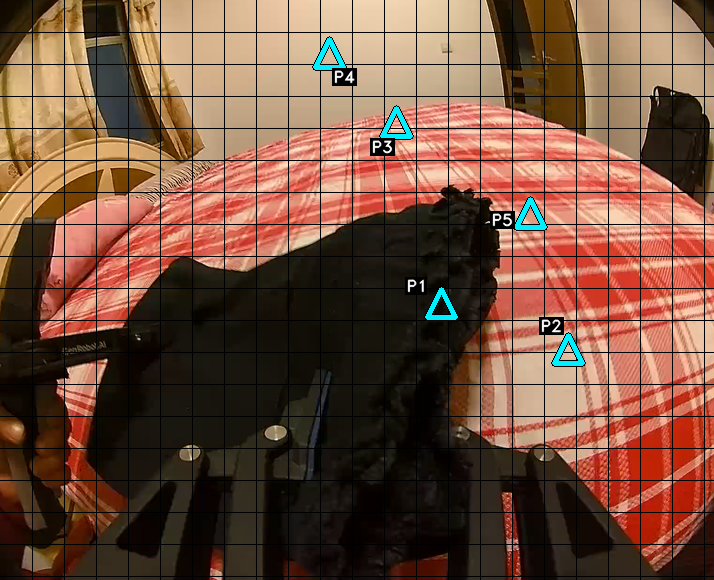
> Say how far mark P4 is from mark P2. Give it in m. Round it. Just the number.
2.21
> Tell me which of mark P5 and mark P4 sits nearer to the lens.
mark P5
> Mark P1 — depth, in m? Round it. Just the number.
0.09
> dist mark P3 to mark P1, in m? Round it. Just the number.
1.00
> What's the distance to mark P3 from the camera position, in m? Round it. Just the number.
0.89
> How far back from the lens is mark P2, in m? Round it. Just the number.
0.13
